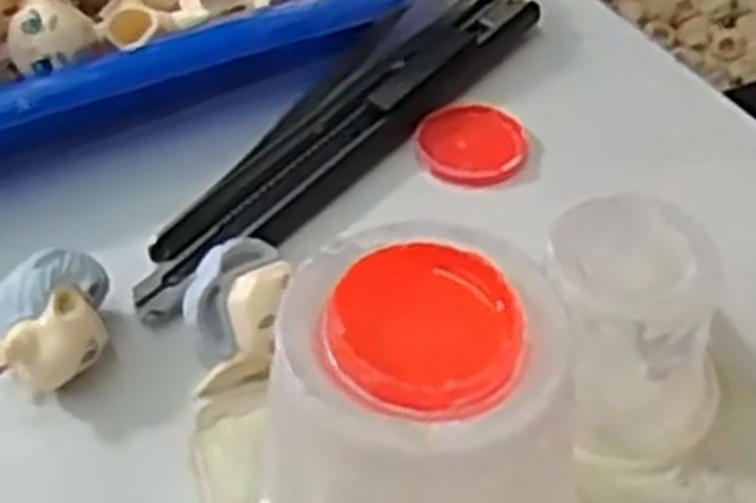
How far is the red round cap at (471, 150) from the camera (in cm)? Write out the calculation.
Edges: (415, 145), (529, 145)
True size: about 2.8 cm
Size in the image = 529 - 415 = 114 px
Focal length: about 1150 px
Distance from the camera = focal length * true size / size in the image = 1150 * 2.8 / 114 = 28.2 cm
